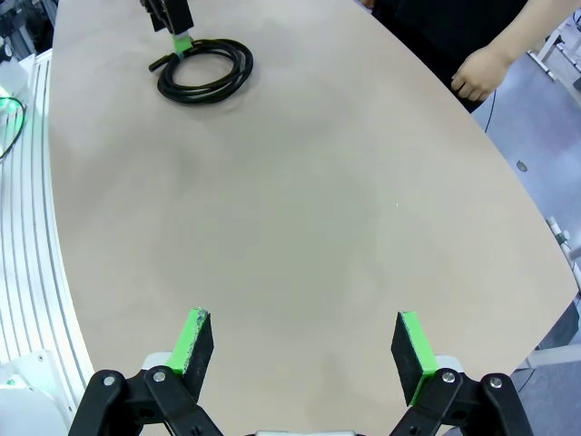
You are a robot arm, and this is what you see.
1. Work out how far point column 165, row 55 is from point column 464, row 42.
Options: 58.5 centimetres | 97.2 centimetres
58.5 centimetres
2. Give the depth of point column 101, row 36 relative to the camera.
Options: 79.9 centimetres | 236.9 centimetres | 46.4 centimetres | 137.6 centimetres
46.4 centimetres
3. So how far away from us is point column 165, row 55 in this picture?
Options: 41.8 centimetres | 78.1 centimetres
41.8 centimetres
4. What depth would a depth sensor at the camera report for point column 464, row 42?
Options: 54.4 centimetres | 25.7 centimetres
54.4 centimetres
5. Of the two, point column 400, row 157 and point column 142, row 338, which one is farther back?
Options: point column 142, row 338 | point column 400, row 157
point column 400, row 157
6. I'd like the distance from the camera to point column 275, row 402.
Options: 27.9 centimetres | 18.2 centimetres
27.9 centimetres
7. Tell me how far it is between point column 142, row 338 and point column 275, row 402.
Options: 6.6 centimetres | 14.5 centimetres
14.5 centimetres
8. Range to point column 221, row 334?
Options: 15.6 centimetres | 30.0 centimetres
30.0 centimetres
